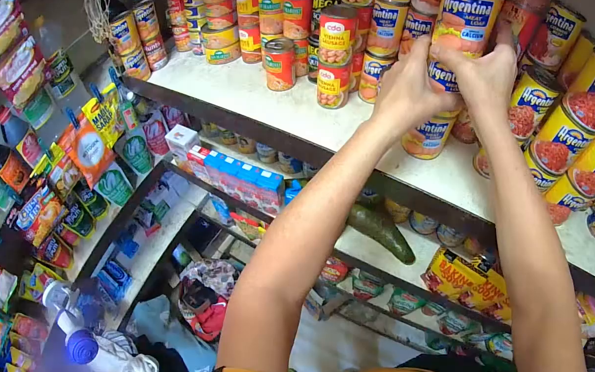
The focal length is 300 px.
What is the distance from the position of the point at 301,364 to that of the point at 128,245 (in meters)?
0.881

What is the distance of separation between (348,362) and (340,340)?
109 mm

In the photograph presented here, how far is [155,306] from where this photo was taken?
3.049ft

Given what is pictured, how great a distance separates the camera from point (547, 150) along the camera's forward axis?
286mm

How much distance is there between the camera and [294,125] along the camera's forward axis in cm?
44.1

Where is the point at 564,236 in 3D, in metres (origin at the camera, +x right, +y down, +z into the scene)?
(0.414, 0.071, 0.331)

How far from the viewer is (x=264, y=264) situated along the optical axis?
281mm

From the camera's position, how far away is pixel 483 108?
250 millimetres

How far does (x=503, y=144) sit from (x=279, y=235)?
239 mm

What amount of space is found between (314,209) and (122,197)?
69.1cm

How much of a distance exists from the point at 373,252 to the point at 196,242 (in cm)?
90.9

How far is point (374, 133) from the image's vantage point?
298 mm

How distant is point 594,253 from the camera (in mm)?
305

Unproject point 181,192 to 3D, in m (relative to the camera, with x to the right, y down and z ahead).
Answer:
(-0.467, 0.015, 1.148)

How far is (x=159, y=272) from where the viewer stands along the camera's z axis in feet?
3.474

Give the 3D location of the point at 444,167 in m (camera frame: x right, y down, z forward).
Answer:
(0.223, -0.032, 0.424)

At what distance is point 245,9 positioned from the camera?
1.644 ft
